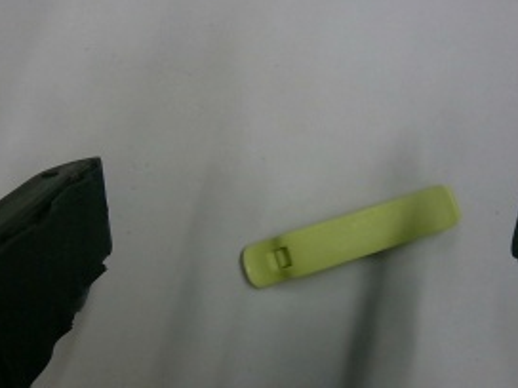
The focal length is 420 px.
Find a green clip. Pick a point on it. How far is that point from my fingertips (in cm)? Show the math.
Where the fingertips would meet: at (307, 187), depth ~ 11.4 cm
Green clip: at (320, 246), depth ~ 11.8 cm
Forward = object depth - fingertip depth = 11.8 - 11.4 = 0.4 cm
Right of the fingertips ~ 0.4 cm
Down from the fingertips ~ 1.7 cm
Distance = sqrt(forward**2 + right**2 + down**2) = sqrt(0.4**2 + 0.4**2 + 1.7**2) = 1.8 cm
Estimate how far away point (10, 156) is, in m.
0.134
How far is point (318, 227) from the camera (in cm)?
11.9
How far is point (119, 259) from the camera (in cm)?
12.7
